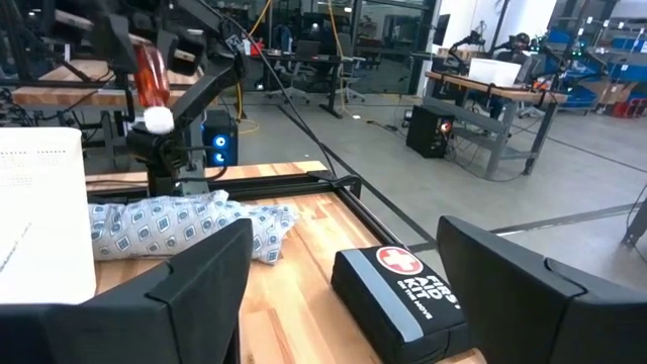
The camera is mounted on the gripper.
How far is the red bottle from the fingertips, broken down into sideways, up-down and forward-back? Report lengths in cm.
21.2 to the left, 3.4 up, 30.6 forward
Is 24 cm more than the distance from the fingertips to the white cap?
no
